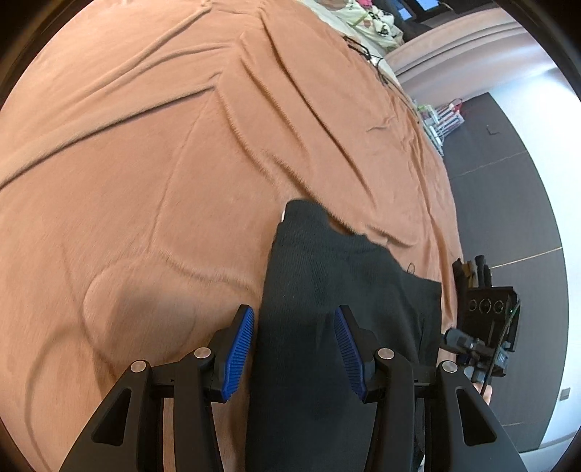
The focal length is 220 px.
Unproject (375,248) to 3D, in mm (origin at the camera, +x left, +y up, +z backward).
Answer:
(-68, 2, -172)

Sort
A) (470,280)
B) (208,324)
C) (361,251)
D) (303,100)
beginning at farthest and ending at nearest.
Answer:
(470,280)
(303,100)
(361,251)
(208,324)

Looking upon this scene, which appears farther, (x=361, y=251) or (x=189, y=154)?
(x=361, y=251)

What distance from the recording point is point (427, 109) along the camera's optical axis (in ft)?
3.368

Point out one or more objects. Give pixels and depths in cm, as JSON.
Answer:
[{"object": "brown bed", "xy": [182, 145], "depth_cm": 11.5}, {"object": "brown blanket", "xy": [182, 163], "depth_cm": 11.3}, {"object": "black folded garment", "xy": [327, 291], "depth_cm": 13.9}]

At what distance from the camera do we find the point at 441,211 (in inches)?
19.14

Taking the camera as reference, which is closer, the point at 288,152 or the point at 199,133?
the point at 199,133

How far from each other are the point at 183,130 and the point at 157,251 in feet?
0.263

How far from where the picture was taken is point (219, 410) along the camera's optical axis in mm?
93

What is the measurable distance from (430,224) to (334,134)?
31.5cm

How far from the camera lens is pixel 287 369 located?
11.0 cm

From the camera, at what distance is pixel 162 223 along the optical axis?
0.100 meters

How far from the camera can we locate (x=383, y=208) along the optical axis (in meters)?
0.255

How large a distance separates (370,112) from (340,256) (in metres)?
0.317

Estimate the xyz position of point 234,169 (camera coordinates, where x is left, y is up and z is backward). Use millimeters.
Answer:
(37, 52, -135)

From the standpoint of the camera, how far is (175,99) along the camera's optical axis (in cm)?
11.6

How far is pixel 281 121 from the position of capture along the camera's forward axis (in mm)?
177

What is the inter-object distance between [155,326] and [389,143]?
428 mm
